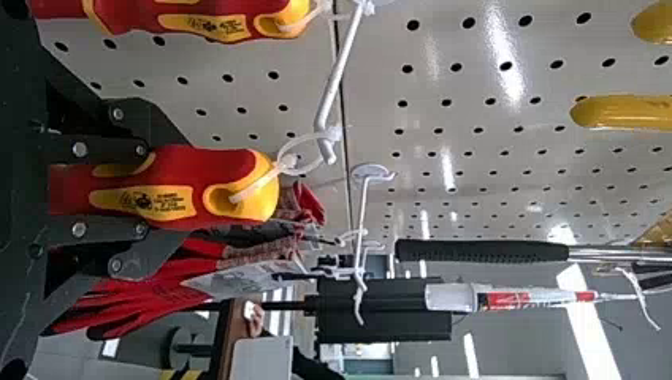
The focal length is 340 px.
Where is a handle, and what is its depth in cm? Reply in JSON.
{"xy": [509, 250], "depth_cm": 27.1}
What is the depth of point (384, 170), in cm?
29.6
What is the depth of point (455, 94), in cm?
22.4
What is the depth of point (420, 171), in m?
0.302
